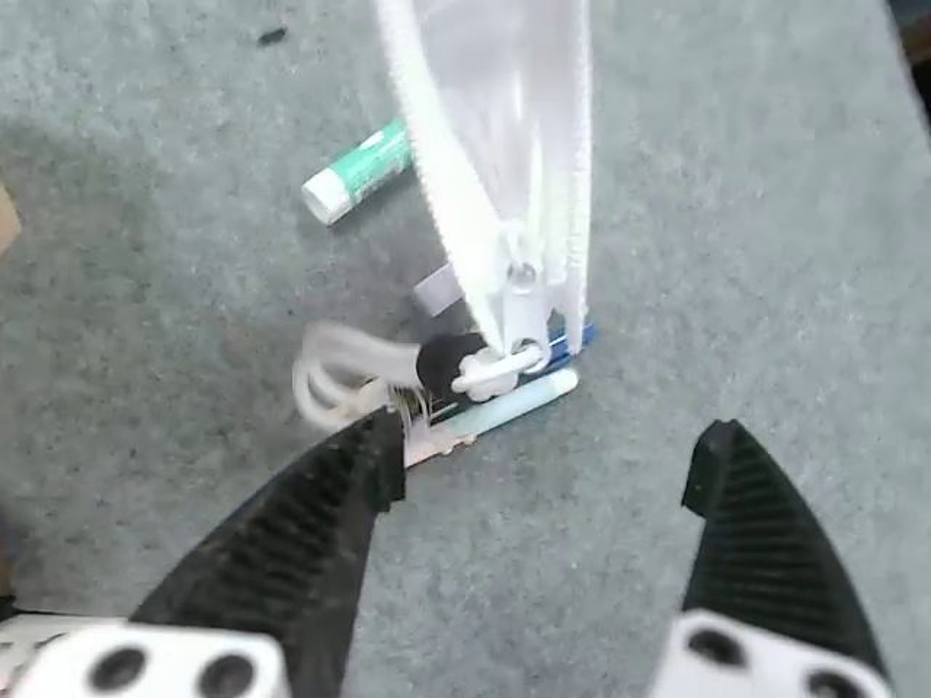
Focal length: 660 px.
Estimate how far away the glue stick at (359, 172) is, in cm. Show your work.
Physical size ~ 1.9 cm
Edge pixels: (346, 153), (373, 191)
Size in the image = sqrt((373 - 346)**2 + (191 - 153)**2) = 47 px
Depth = focal length * physical size / size in the image = 660 * 1.9 / 47 = 26.7 cm
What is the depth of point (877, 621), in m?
0.392
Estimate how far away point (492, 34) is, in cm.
12.2
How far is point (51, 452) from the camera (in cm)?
24.9
